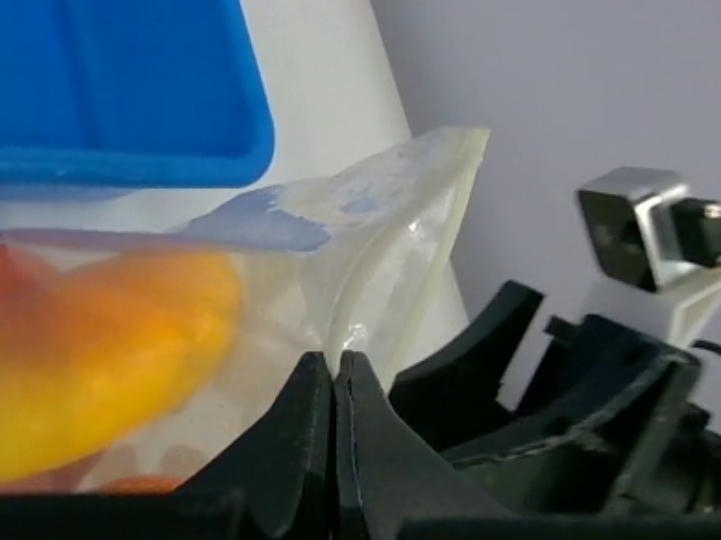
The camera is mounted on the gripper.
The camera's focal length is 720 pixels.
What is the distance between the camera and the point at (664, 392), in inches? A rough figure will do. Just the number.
9
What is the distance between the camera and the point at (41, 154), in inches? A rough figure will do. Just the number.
12
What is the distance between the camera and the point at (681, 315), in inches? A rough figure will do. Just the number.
10
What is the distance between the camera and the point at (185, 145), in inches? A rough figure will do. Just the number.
18
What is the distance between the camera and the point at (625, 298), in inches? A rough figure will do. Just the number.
11
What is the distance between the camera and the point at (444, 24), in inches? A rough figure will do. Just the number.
34
